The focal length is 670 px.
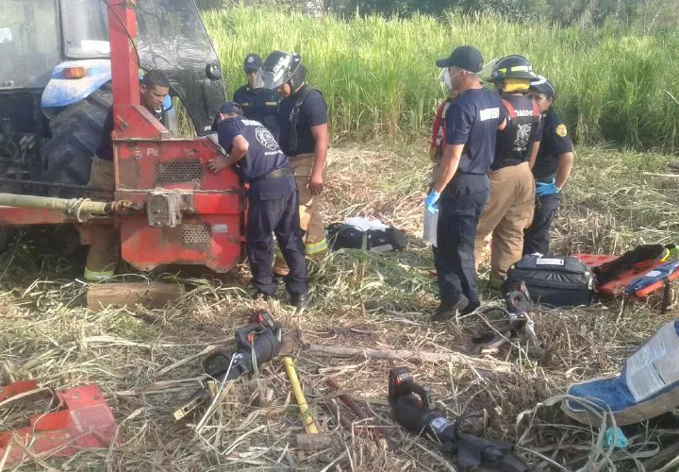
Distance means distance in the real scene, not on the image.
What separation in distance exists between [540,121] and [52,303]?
3.60m

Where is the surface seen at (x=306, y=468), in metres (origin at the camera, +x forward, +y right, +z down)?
(2.78, -0.13, 0.96)

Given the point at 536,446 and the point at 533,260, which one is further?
the point at 533,260

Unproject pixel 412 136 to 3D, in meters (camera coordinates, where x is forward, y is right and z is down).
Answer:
(9.11, 0.99, -1.35)

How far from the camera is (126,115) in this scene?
13.6ft

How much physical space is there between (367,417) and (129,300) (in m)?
2.04

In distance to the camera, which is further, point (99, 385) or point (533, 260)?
point (533, 260)

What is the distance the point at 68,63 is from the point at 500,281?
3472mm

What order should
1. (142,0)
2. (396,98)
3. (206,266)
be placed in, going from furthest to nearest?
1. (396,98)
2. (142,0)
3. (206,266)

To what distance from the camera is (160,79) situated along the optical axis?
4.53m

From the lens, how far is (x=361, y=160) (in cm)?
793

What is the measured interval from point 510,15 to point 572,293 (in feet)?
59.1

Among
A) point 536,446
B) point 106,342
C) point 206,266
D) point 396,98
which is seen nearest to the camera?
point 536,446

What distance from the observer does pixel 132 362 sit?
3.70m

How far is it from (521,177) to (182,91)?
9.17 ft

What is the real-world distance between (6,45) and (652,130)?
7.74 meters

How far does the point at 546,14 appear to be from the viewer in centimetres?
2320

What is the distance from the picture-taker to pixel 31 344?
3.89 meters

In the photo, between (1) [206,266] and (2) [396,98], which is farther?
(2) [396,98]

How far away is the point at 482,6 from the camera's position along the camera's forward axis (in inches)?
835

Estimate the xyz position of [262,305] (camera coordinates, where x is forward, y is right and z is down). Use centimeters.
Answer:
(443, -51, 46)

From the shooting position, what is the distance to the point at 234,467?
9.21 feet

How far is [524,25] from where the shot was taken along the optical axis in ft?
43.5
